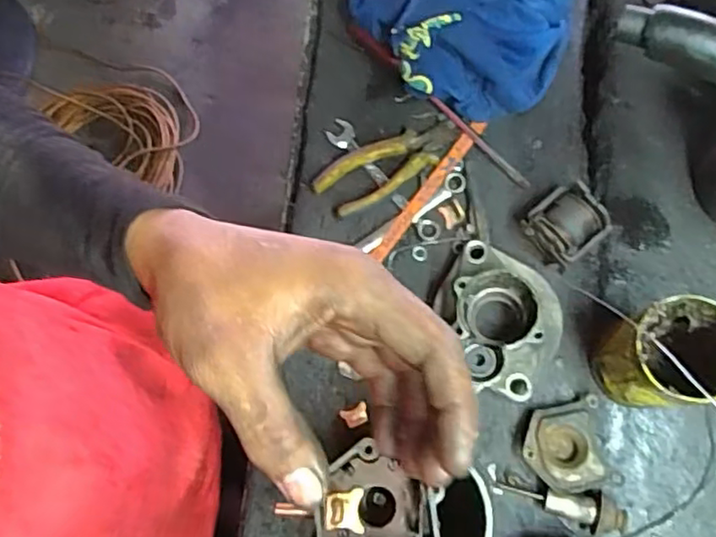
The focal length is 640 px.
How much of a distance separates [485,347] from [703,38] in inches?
10.71

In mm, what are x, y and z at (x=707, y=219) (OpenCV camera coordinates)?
(317, -44, 583)

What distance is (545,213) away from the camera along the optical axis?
555mm

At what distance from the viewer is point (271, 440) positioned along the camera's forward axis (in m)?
0.232

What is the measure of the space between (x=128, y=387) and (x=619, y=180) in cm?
46.6

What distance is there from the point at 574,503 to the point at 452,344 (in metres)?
0.339

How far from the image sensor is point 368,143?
2.007 feet

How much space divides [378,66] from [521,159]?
168mm

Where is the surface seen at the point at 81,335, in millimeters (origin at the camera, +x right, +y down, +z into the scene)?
(-214, 52, 496)

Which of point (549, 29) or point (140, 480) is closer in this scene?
point (140, 480)

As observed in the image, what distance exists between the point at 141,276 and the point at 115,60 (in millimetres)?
1554

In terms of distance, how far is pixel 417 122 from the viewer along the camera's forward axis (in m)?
0.622

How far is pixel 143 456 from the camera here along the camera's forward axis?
0.466 meters

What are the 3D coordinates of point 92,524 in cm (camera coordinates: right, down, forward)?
(-16.2, 15.6, 39.2)

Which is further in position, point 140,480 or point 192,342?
point 140,480

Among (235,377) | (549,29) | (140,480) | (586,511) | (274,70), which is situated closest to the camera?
(235,377)

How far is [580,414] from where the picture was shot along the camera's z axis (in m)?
0.528

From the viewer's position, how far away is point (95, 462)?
404mm

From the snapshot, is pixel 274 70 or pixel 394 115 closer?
pixel 394 115

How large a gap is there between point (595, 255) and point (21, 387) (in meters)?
0.465

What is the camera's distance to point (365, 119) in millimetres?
630

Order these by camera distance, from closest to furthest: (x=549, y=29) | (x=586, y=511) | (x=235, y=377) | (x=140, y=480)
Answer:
1. (x=235, y=377)
2. (x=140, y=480)
3. (x=586, y=511)
4. (x=549, y=29)

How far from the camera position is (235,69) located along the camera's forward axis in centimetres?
163.4
